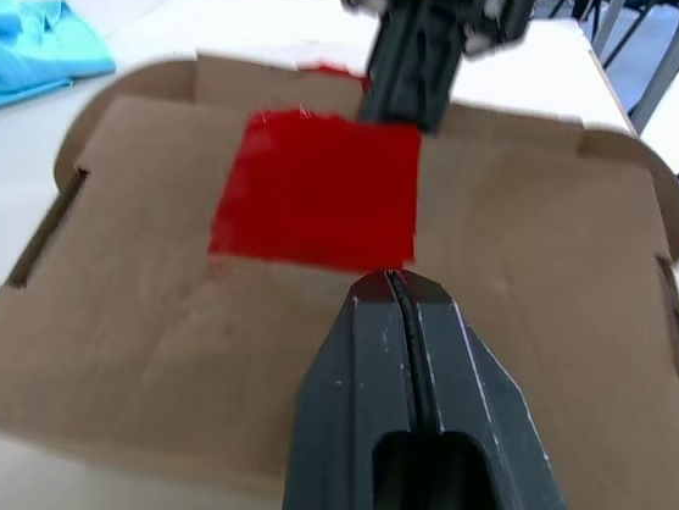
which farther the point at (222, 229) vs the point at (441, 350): The point at (222, 229)
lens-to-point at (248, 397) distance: 8.8 centimeters
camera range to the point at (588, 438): 8.8 centimeters
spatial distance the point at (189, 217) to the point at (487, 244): 7.0 centimeters
